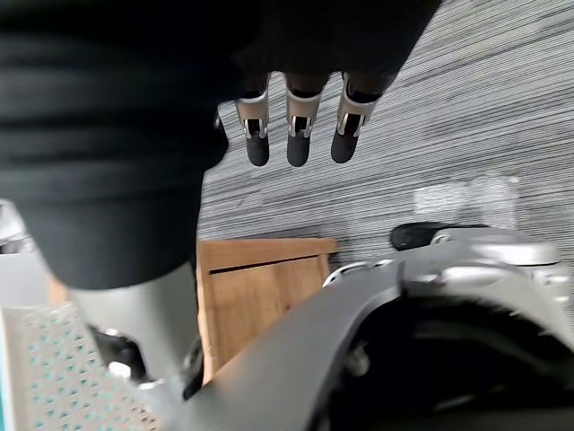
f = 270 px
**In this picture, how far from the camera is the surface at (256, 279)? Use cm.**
38

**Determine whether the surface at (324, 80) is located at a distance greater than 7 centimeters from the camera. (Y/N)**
Y

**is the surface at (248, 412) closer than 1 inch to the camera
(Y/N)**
N

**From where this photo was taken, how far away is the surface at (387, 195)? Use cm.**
63

